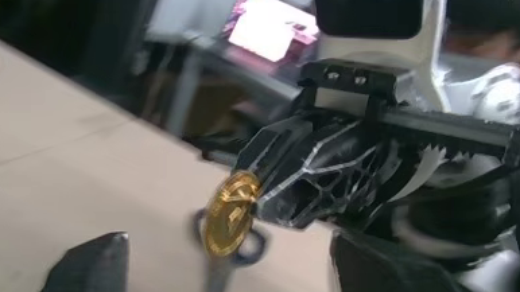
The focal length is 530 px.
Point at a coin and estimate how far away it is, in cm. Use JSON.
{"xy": [229, 214], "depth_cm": 12.0}
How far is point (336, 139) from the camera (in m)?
0.158
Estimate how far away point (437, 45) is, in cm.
18.9
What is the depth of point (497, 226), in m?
0.304
